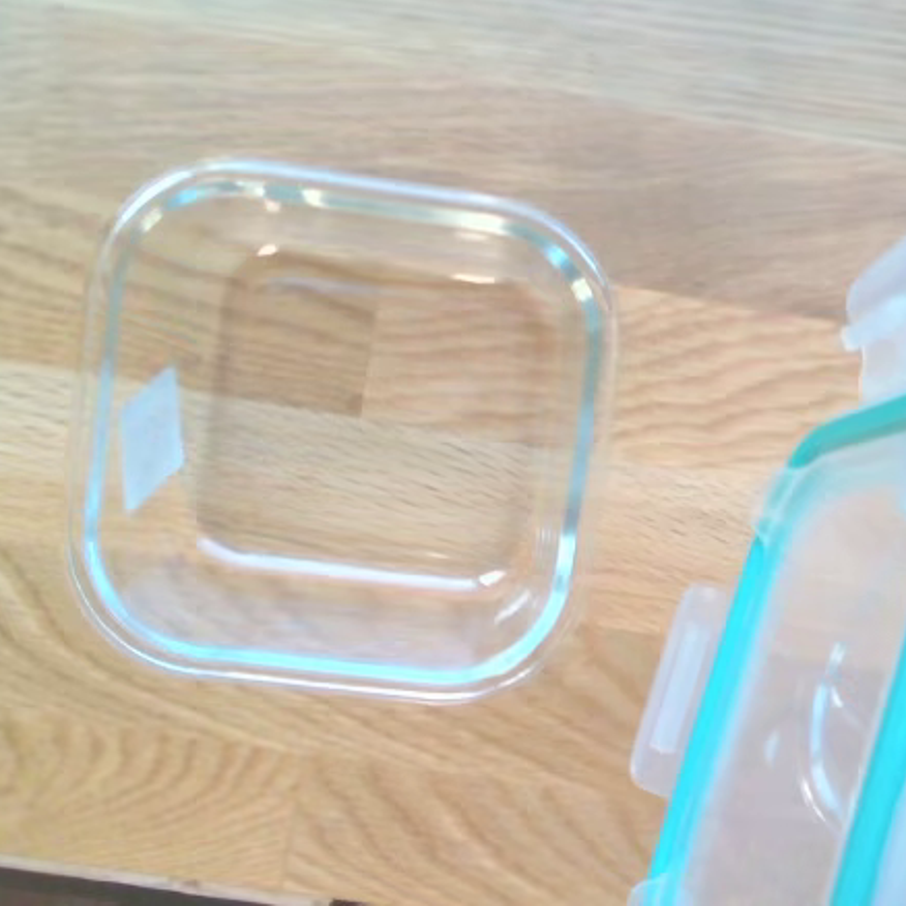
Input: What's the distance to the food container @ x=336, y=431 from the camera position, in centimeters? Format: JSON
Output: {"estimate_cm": 36.0}
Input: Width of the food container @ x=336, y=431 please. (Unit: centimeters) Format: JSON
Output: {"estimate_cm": 14.4}
